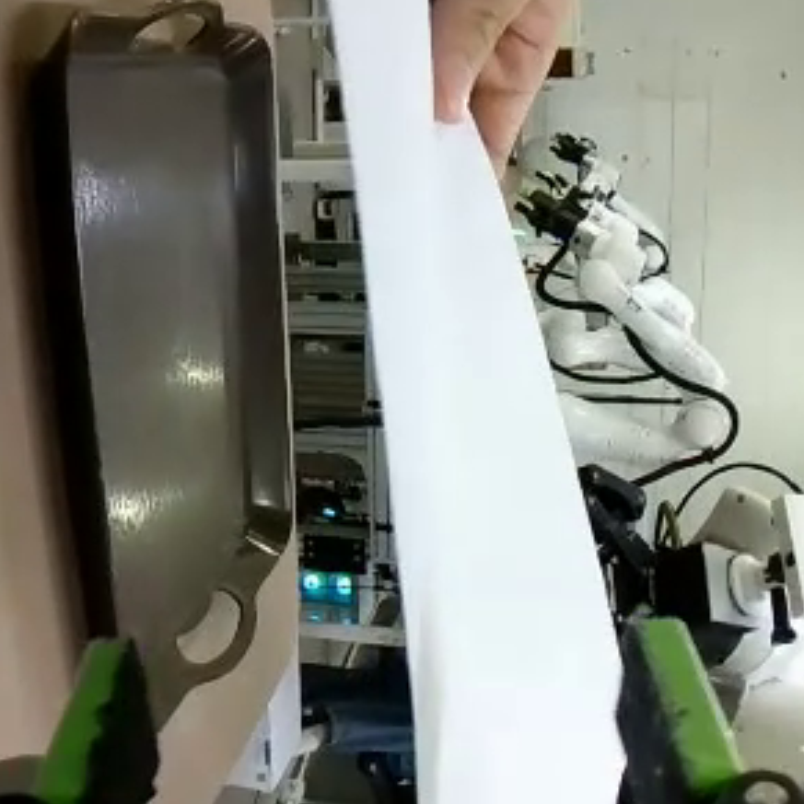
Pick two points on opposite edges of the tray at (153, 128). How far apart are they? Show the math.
Real size ≈ 39.7 cm
Edge pixels: (145, 16), (190, 689)
Size in the image = √((190 - 145)² + (689 - 16)²) = 675 px
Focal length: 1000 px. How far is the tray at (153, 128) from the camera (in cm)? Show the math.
Distance from the camera = focal length · real size / size in the image = 1000 · 39.7 / 675 = 58.8 cm
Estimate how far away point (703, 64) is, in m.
4.125
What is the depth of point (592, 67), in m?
4.240
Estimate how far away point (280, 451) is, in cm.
75.2
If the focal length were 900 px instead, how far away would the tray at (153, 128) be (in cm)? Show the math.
Distance from the camera = focal length · real size / size in the image = 900 · 39.7 / 675 = 52.9 cm
